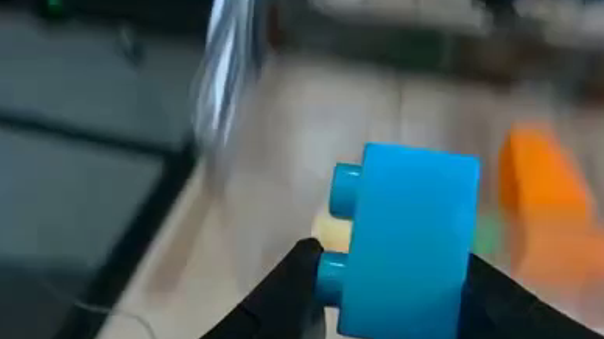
Out of the small blue plastic brick at pixel <407, 243> and the point at <603, 87>, which one is the farther away? Answer: The point at <603, 87> is the farther one.
How far away does the point at <212, 321> sit from the point where this was shot? Use cm. Answer: 25.4cm, roughly.
Quick one: depth of the point at <603, 246>? Use cm. Answer: 24.4cm or so.
closer to camera: the point at <136, 19> or the point at <371, 114>? Answer: The point at <371, 114>, I think.
Is the point at <167, 299> more than 10cm from where the picture was taken? Write 1 for yes and 0 for no. Answer: 1
Give the depth of the point at <214, 308> relative to the camera. Use cm. Answer: About 25.9cm.
The small blue plastic brick at pixel <407, 243> and the point at <603, 87>: distance? Use cm. Answer: ~36.9cm
